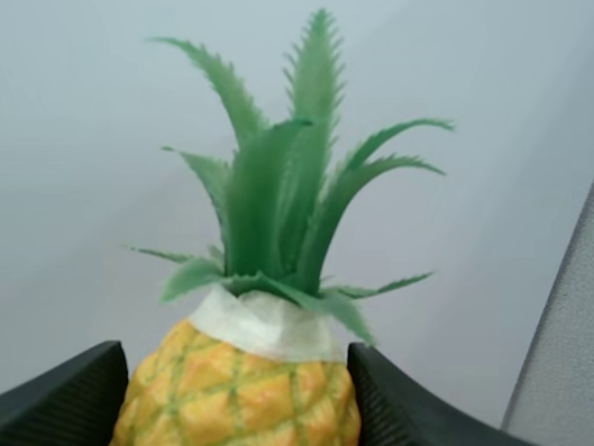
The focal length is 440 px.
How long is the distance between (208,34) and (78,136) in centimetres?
10.4

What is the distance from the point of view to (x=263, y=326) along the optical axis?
9.1cm

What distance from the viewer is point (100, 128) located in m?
0.276

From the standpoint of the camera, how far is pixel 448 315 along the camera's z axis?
1.357ft

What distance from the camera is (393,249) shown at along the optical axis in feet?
1.208

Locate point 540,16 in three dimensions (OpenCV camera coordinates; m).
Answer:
(0.176, -0.150, 0.325)

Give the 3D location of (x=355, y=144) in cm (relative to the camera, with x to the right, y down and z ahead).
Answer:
(4.2, -5.7, 32.3)

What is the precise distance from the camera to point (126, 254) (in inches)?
12.26

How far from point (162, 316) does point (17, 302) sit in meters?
0.103

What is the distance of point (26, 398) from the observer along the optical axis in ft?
0.254

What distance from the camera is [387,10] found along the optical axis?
294 mm

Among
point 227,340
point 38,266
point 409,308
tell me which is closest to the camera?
point 227,340

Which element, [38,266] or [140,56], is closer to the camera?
[140,56]

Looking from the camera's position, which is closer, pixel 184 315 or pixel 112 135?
pixel 112 135

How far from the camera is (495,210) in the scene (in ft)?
1.249

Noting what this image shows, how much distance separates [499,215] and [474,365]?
0.171 m

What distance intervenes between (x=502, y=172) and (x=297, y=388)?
1.107 feet
